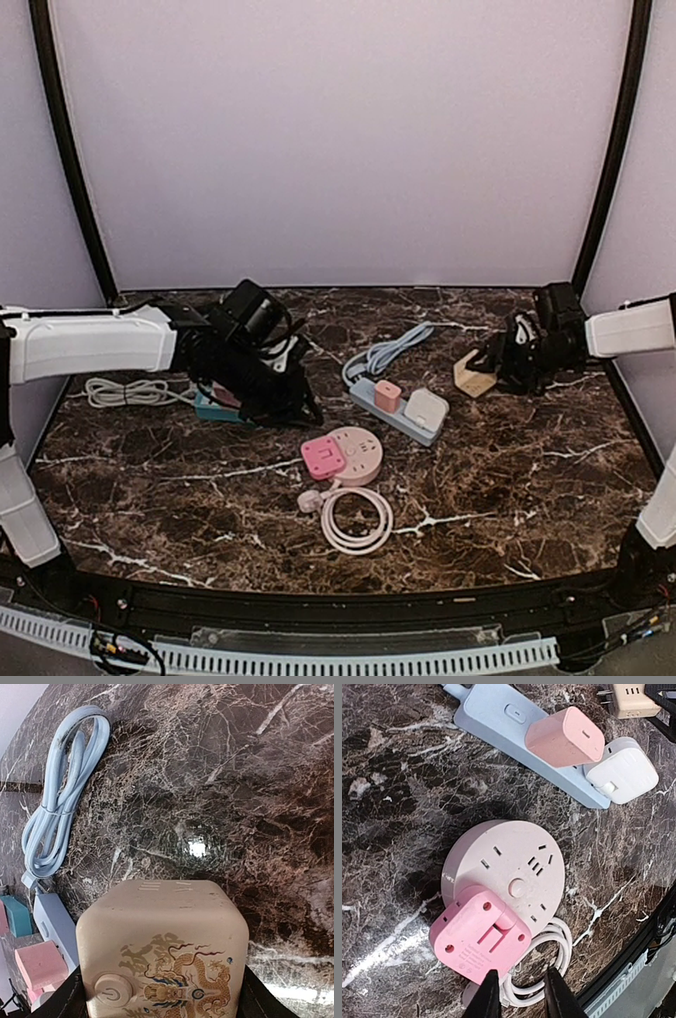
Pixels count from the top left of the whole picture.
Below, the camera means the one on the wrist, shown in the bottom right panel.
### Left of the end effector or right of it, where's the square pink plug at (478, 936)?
left

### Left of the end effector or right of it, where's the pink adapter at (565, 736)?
right

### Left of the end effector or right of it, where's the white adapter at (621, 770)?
right

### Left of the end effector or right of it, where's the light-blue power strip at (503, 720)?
left

